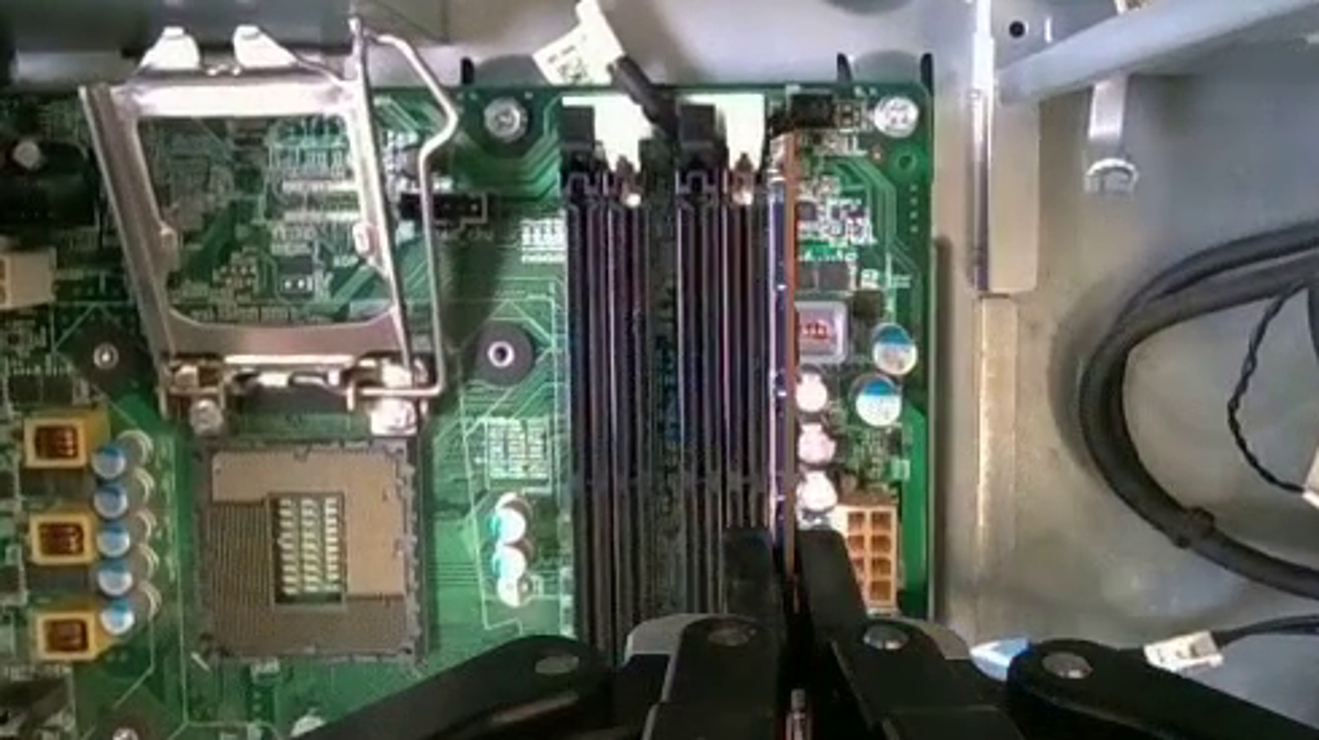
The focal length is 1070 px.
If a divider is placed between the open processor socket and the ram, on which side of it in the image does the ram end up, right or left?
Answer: right
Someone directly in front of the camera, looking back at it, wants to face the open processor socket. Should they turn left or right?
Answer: right
